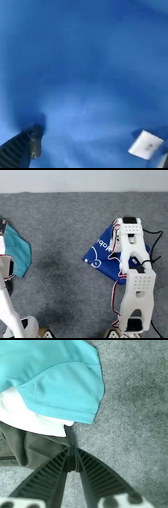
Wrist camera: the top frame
Q1. Measure the width of the small white tag seen at (146, 145) from the image. [inches]
A1. 0.6 in

